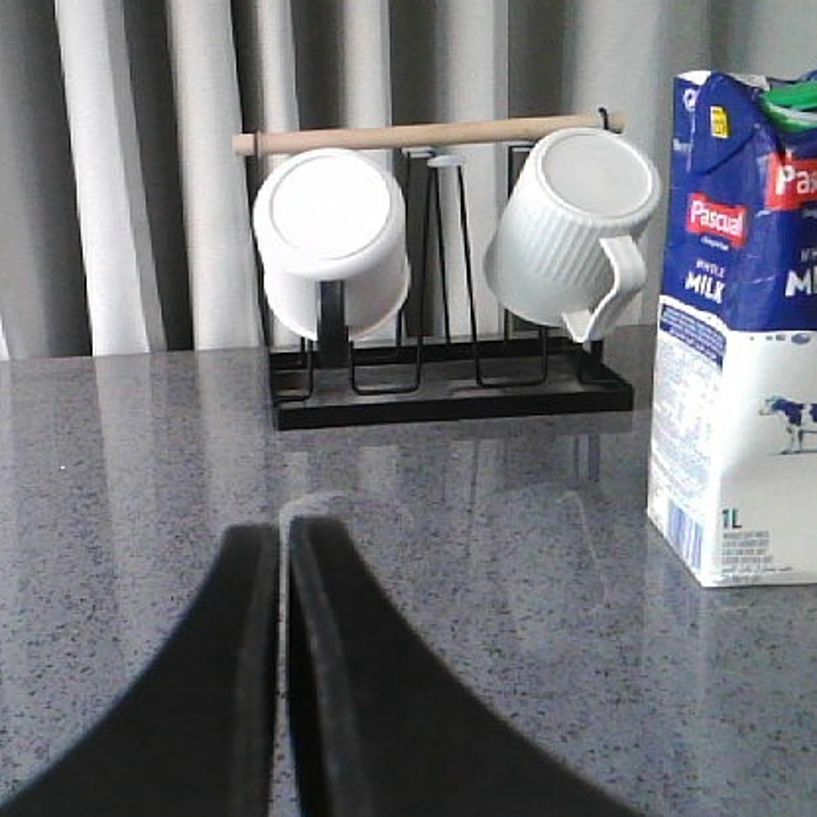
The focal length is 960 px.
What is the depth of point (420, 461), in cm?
53.7
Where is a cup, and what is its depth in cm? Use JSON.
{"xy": [565, 264], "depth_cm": 55.1}
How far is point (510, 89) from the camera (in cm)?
75.2
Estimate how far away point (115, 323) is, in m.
0.782
